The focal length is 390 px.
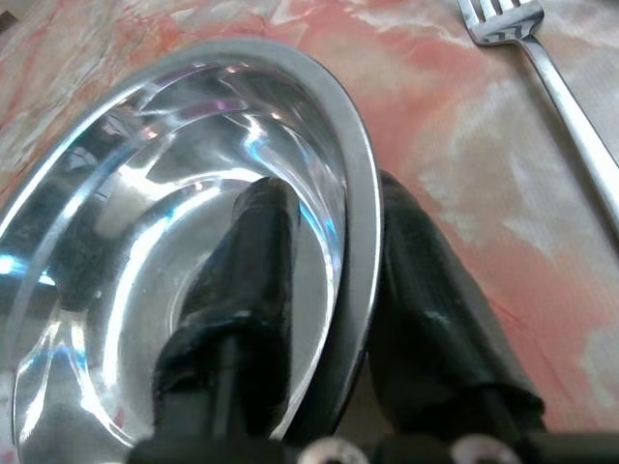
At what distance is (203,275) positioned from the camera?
0.066m

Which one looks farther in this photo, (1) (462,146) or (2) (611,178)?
(1) (462,146)

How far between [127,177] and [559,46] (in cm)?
16.6

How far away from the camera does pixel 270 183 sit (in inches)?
3.25

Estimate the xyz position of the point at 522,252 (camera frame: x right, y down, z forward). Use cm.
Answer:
(5.7, 0.7, 10.5)

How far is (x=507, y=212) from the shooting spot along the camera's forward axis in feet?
0.367

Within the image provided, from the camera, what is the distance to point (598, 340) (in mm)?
88

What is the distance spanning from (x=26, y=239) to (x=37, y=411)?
0.063 metres

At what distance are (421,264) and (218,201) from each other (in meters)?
0.111

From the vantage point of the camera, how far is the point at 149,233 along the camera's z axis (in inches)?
6.50

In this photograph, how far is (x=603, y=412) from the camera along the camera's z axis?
83mm

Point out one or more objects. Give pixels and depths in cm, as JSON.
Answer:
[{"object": "fork", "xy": [542, 59], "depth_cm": 12.3}, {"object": "bowl", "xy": [146, 192], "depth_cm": 16.4}]

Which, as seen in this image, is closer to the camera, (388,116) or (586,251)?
(586,251)

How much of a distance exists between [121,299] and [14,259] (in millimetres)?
41

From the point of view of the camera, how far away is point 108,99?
0.147 metres

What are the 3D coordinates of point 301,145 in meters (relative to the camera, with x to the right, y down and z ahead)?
(-0.003, -0.025, 0.119)

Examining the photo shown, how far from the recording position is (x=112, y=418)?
0.135m

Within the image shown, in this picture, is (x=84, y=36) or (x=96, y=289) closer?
(x=96, y=289)
